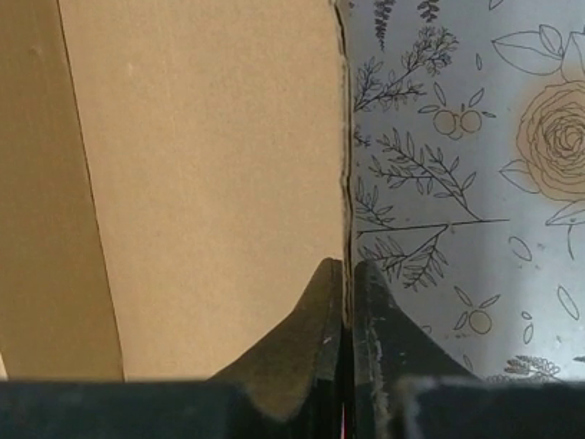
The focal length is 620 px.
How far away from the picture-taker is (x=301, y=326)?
0.10 m

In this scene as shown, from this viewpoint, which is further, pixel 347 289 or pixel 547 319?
pixel 547 319

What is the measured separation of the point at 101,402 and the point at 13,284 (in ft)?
0.83

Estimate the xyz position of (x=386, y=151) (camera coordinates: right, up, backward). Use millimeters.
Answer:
(38, 27, -247)

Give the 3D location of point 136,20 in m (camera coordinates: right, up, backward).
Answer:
(-0.054, 0.069, -0.220)

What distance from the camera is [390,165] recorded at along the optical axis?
0.809 feet

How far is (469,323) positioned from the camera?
0.772 ft

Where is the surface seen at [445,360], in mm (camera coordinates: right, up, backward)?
(22, -20, -86)

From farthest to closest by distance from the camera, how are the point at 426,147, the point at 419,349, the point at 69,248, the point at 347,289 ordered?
the point at 69,248
the point at 426,147
the point at 347,289
the point at 419,349

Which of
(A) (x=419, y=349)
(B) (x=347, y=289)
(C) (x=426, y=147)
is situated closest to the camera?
(A) (x=419, y=349)

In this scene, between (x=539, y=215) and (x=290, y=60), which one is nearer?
(x=290, y=60)

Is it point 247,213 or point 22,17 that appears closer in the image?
point 247,213

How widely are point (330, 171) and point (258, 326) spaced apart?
7.3 cm

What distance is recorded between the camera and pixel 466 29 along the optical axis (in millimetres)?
218

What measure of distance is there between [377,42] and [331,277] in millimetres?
142

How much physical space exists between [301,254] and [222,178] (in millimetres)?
40

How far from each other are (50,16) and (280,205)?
0.12m

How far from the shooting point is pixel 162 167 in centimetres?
23.6

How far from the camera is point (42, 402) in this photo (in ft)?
0.12

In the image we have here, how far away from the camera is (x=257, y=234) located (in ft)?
0.71

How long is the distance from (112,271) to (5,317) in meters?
0.04

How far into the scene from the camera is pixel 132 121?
9.39 inches

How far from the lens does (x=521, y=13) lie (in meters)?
0.20
